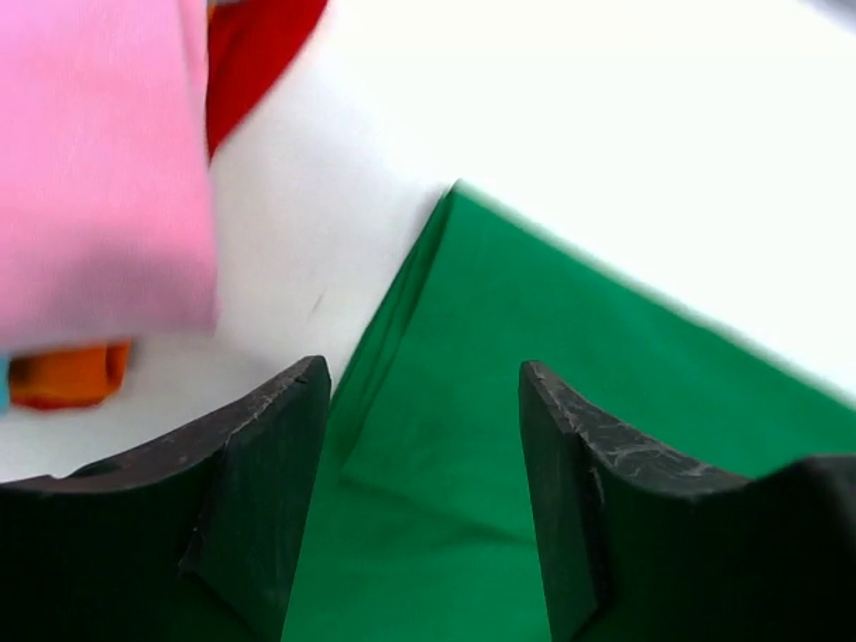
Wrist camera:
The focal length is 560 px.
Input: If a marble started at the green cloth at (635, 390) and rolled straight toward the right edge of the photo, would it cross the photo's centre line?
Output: No.
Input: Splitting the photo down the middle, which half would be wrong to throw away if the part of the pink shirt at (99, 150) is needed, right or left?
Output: Left.
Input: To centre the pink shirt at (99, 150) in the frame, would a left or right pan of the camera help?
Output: Left.
